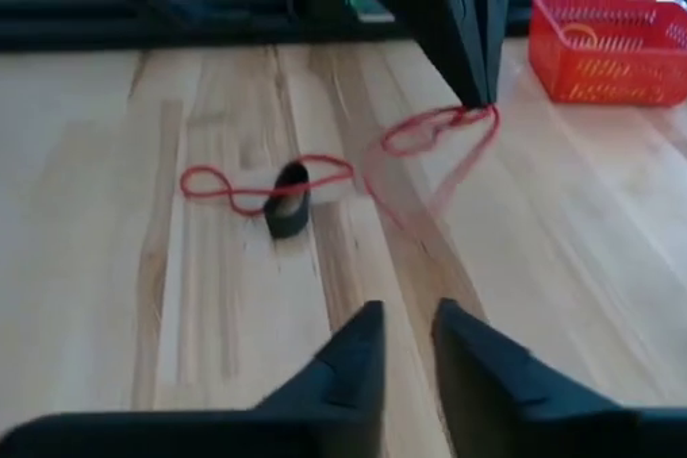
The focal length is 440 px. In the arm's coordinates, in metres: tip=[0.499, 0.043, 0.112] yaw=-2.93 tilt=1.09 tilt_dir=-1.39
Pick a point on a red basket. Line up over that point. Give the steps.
Red basket: at (629, 53)
Where the gripper would land: (382, 456)
Offset right in the picture: about 0.201 m
Offset up in the picture: about 0.293 m
Picture right, in the arm's axes = (cos(yaw), sin(yaw)) = (cos(-2.93), sin(-2.93)) = (-0.978, -0.210)
Picture up, in the arm's axes = (-sin(yaw), cos(yaw)) = (0.210, -0.978)
Move = offset right * picture right + offset up * picture up = 0.201 * (-0.978, -0.210) + 0.293 * (0.210, -0.978) = (-0.135, -0.329) m
New position = tip + move = (0.499, 0.043) + (-0.135, -0.329) = (0.364, -0.286) m
Distance to move = sqrt((-0.135)^2 + (-0.329)^2) = 0.356 m
Lined up already (within 0.02 m)? 0.356 >= 0.02, so no
